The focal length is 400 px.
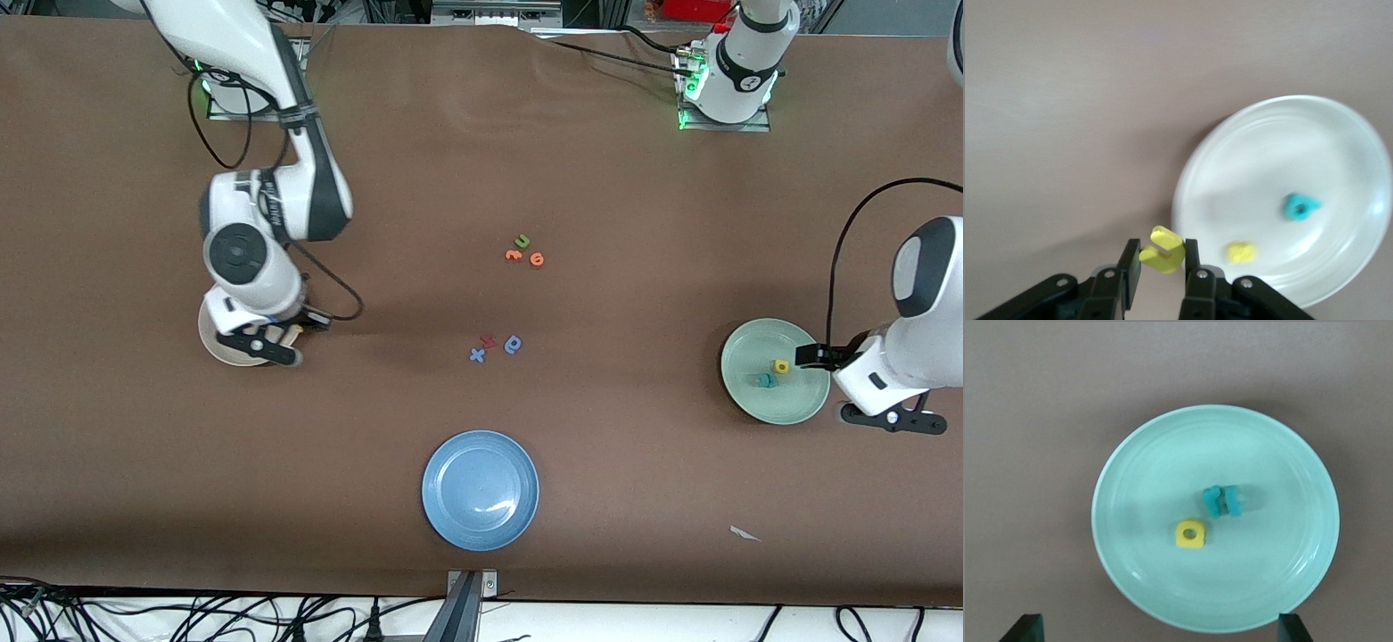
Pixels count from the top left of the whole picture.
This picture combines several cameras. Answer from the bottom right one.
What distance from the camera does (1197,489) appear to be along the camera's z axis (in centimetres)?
33.3

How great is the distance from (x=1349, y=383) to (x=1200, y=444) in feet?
0.406

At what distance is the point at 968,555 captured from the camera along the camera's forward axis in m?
0.384

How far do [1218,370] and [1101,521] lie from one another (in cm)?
15.5

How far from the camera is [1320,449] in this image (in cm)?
31.7

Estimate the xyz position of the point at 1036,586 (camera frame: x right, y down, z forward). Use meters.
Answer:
(-0.137, 0.100, 0.386)

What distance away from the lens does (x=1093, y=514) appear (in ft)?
1.063

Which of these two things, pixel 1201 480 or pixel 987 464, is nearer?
pixel 1201 480

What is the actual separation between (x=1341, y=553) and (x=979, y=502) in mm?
328

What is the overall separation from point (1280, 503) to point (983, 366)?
0.271 m

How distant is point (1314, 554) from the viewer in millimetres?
325

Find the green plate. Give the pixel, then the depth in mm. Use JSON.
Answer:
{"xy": [1154, 458], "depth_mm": 326}

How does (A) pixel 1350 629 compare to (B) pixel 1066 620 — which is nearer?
(A) pixel 1350 629

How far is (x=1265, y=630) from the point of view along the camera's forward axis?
1.221 ft

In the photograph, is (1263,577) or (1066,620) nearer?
(1263,577)

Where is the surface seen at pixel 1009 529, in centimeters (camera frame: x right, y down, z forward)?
(-15.7, 4.3, 37.0)

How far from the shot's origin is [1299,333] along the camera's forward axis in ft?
0.961

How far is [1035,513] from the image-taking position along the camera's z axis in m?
0.363
